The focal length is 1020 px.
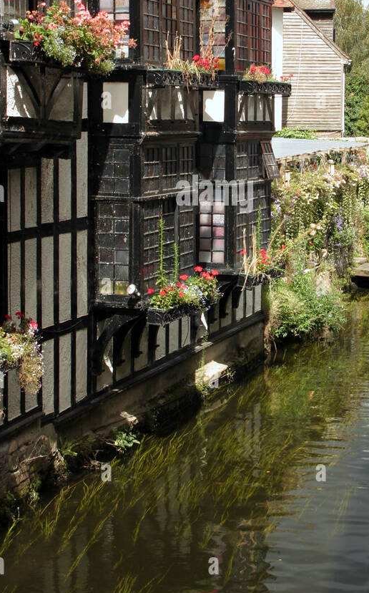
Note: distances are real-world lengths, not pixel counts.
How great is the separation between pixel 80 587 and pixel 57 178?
536cm

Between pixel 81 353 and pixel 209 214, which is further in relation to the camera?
pixel 209 214

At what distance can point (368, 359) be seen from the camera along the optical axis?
2247cm

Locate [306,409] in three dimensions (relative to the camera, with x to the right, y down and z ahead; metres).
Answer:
(2.25, 2.07, 19.01)

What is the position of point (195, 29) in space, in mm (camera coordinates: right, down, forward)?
(185, -4526, 17159)

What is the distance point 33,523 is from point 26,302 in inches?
110

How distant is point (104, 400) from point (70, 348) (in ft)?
4.78

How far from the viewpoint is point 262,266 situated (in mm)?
19657

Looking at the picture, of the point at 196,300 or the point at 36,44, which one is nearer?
the point at 36,44

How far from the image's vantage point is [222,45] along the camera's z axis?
60.6 feet

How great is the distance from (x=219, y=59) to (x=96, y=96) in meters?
4.38

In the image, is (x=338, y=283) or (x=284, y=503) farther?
(x=338, y=283)

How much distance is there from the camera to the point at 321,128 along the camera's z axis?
4584 cm

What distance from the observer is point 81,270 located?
14824 mm

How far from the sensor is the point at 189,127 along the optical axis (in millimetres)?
16716

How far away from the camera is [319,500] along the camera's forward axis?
14.6 m

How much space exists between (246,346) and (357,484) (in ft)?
23.7

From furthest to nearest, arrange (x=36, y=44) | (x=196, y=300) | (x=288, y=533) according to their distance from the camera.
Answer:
(x=196, y=300), (x=288, y=533), (x=36, y=44)

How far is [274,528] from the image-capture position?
45.0ft

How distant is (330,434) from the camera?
17.5 m

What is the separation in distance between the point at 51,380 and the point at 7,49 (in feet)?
16.8

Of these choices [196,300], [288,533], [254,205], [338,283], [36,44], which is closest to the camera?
[36,44]

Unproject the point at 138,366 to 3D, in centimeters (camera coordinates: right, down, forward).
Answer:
(-76, 115, 1705)
